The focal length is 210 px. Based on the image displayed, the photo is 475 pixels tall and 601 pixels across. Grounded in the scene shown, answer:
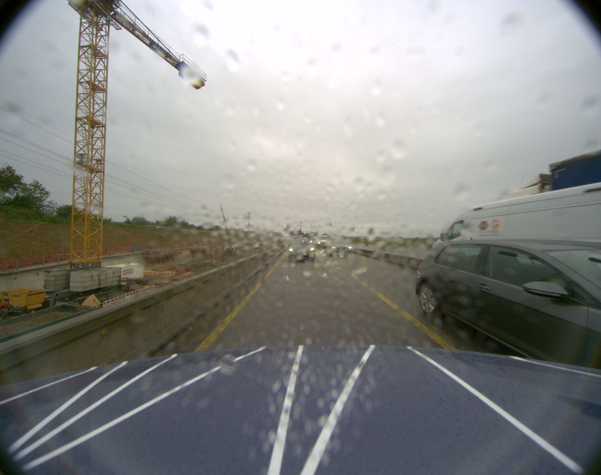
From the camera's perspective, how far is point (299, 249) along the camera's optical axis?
525 inches

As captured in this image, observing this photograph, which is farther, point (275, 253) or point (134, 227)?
point (134, 227)

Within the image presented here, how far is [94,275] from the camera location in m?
21.6

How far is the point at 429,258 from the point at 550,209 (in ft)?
12.6

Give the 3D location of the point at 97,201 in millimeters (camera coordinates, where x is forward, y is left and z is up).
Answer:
(22762, 22030, 4170)

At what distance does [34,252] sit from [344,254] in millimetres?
43671

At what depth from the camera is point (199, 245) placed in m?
74.1

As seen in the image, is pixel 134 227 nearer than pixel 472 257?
No

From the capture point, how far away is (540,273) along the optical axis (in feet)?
9.79

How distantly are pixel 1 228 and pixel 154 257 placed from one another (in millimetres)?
19367

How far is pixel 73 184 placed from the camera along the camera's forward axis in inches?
857

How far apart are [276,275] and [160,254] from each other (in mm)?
47634

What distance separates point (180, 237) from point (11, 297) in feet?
187

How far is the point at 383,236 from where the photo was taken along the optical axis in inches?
2346

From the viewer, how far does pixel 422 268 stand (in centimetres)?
419

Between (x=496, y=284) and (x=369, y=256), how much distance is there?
42.8 feet

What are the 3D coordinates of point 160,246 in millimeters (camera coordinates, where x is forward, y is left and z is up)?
(54155, 36195, -1762)

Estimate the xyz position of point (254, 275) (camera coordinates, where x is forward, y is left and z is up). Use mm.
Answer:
(8754, 1951, -1484)

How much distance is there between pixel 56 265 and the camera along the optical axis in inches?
1135

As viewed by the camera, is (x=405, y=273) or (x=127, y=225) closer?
(x=405, y=273)

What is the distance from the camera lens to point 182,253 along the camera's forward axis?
180 feet

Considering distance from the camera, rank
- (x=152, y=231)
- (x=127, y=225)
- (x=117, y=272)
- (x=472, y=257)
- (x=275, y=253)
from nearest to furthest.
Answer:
(x=472, y=257), (x=275, y=253), (x=117, y=272), (x=127, y=225), (x=152, y=231)

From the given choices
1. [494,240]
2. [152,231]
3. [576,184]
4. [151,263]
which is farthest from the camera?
[152,231]
